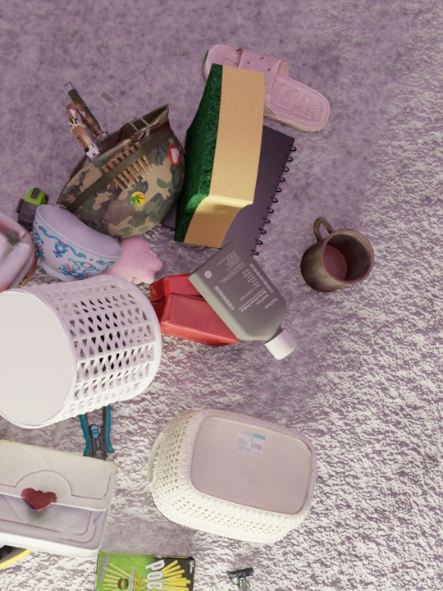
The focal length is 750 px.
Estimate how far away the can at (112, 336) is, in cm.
116.7
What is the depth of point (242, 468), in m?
1.064
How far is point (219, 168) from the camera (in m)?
1.083
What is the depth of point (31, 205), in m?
1.150
